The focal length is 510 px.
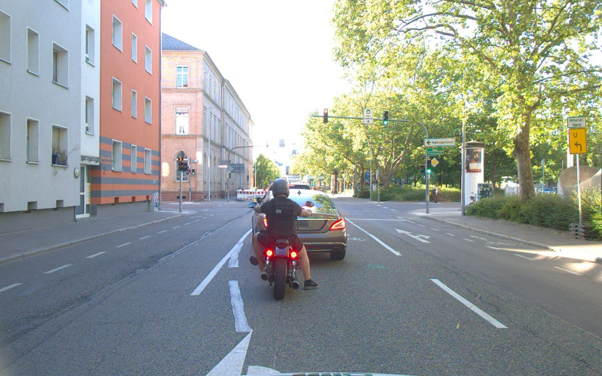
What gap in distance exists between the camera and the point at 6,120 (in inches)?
588

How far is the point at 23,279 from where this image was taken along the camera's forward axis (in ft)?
28.3

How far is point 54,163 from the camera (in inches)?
691

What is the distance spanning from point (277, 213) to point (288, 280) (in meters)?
0.90

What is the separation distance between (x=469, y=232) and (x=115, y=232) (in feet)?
41.0

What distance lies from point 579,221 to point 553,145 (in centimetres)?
1185

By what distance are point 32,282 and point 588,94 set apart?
24.0 m

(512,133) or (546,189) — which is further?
(512,133)

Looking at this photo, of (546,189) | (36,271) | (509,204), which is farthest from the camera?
(509,204)

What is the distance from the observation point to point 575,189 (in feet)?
57.6

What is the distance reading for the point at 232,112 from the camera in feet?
228

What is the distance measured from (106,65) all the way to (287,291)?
62.3 ft

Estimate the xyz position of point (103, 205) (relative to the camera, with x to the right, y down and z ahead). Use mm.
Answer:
(-9028, 879, 22590)

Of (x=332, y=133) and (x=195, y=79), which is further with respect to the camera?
(x=332, y=133)

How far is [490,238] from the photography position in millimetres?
16271

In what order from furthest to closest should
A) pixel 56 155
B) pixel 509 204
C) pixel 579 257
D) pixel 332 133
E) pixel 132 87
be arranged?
pixel 332 133, pixel 132 87, pixel 509 204, pixel 56 155, pixel 579 257

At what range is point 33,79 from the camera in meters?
16.1

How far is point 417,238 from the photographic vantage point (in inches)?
607

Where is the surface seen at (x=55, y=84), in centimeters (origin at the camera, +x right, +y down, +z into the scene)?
(-872, -335, 1763)

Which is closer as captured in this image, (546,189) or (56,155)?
(56,155)

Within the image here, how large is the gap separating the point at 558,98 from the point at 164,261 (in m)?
22.4

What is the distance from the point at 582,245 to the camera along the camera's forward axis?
13.4 m

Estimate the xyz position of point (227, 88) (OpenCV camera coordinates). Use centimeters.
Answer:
(-980, -1140, 6287)
